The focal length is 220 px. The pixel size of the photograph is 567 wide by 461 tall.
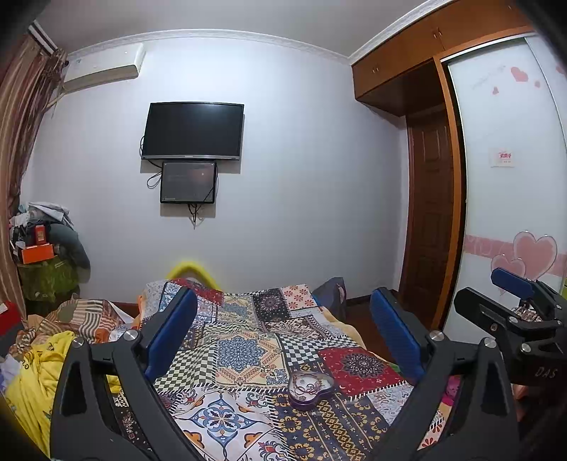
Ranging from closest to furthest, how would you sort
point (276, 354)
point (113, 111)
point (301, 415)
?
point (301, 415) → point (276, 354) → point (113, 111)

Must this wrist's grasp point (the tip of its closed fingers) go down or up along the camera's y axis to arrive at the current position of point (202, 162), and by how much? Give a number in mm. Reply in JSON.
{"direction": "up", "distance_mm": 492}

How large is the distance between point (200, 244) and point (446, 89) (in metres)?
1.982

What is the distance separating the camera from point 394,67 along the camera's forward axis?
120.5 centimetres

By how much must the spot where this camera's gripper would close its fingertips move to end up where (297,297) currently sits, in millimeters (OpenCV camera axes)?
(62, 276, 822)

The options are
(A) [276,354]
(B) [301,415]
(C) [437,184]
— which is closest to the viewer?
(B) [301,415]

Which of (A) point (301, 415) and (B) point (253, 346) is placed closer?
(A) point (301, 415)

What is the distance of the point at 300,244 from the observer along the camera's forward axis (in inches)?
69.01

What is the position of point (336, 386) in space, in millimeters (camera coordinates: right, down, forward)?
(113, 345, 375)

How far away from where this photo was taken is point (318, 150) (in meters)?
1.711

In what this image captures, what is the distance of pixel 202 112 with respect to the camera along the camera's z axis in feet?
4.330

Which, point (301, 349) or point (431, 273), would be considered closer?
point (301, 349)

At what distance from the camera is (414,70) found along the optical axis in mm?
1052

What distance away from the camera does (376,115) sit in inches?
73.83

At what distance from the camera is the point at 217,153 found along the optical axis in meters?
1.399

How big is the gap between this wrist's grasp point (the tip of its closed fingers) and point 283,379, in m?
0.417

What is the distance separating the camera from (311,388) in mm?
356

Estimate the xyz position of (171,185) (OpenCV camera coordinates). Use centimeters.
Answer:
(-76.6, -29.0, 132.3)

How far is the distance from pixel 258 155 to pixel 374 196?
3.784 feet

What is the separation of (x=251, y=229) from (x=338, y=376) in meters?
1.304

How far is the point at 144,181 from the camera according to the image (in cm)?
131.1

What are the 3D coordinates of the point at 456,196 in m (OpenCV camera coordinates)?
(0.966, -0.179, 0.927)

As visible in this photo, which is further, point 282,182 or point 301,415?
point 282,182

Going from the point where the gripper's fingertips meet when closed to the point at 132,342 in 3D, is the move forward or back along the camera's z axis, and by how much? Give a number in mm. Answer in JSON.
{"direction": "back", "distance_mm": 68}

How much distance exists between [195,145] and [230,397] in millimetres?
1452

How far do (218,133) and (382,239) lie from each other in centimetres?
178.9

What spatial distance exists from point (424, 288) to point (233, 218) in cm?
187.4
